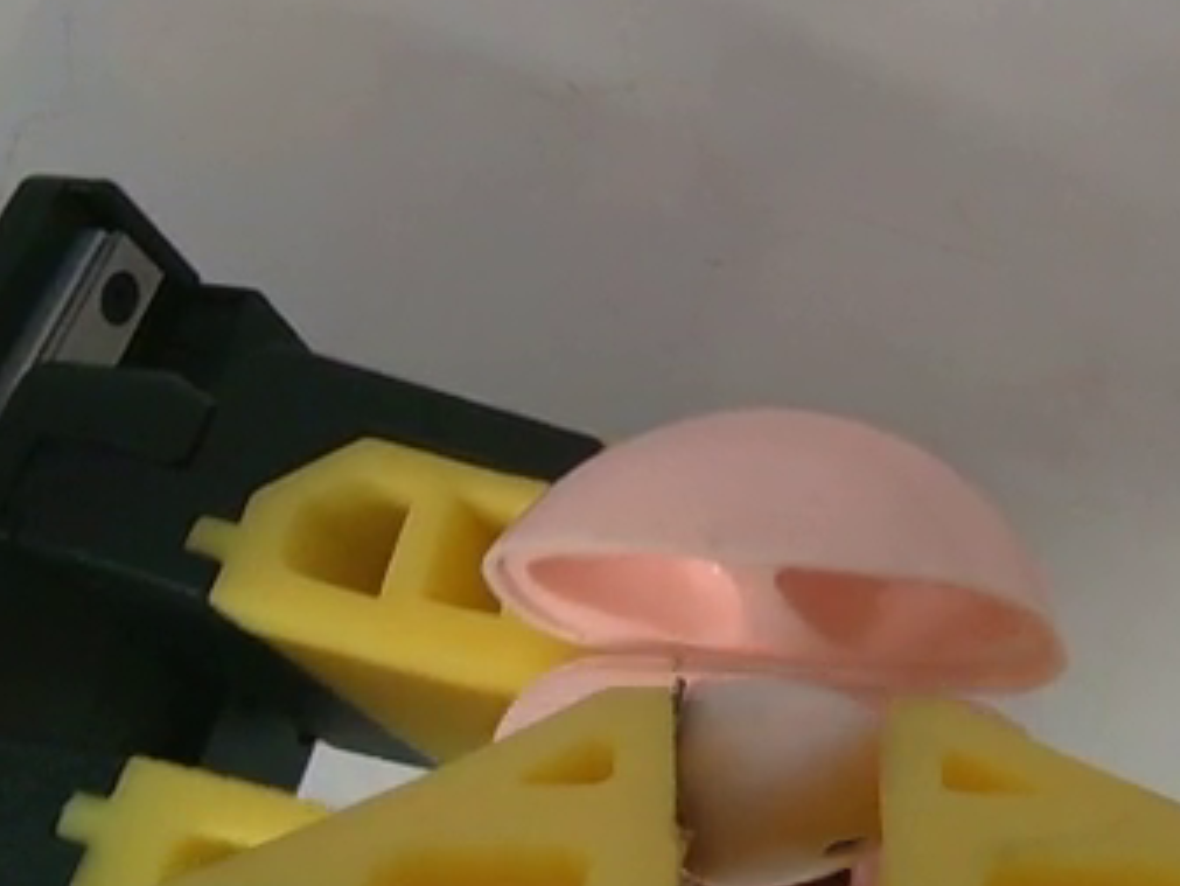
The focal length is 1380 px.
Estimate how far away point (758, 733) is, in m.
0.09
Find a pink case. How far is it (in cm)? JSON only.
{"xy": [754, 541], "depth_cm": 10.3}
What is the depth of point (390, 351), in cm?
27.8
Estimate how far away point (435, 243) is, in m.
0.28
